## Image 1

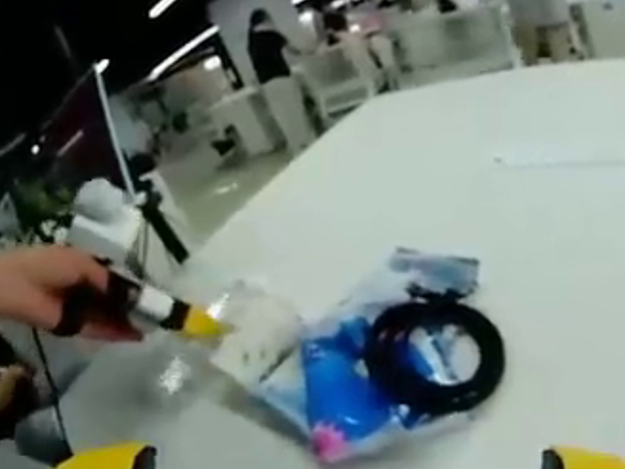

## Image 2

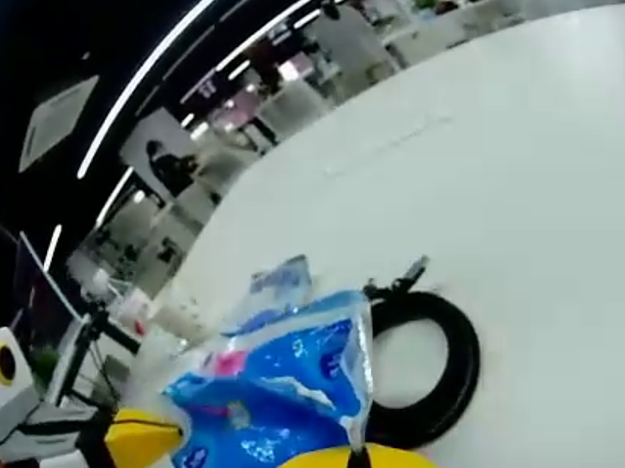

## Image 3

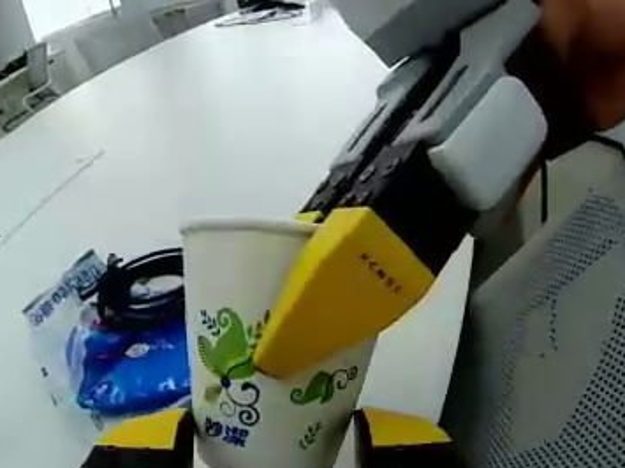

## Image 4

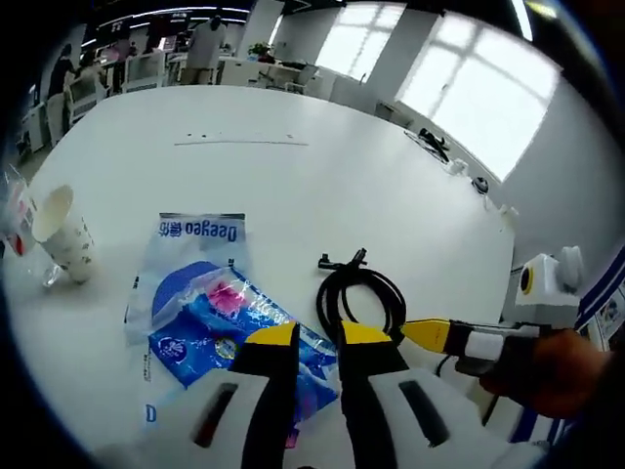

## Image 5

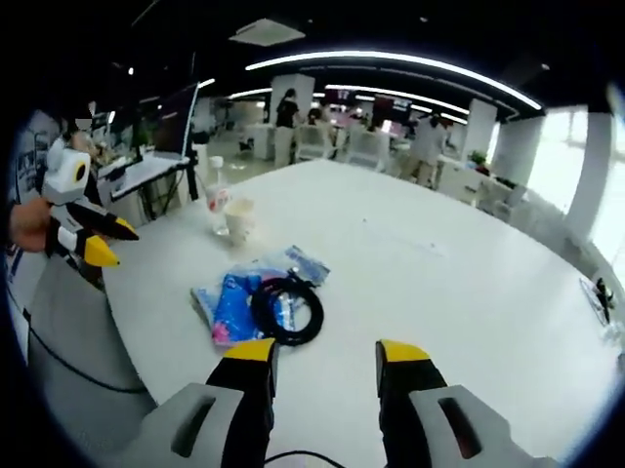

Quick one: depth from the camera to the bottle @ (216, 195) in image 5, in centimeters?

38.6 cm.

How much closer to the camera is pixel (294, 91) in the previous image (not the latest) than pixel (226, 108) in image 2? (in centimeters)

92.2 cm.

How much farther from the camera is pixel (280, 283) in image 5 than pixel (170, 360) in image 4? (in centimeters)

20.9 cm.

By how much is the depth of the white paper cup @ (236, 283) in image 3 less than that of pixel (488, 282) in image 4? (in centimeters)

27.5 cm.

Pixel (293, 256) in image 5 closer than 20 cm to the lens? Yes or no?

No.

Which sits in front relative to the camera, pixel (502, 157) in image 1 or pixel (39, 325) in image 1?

Pixel (39, 325) in image 1.

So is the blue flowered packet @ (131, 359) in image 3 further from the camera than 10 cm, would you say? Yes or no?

Yes.

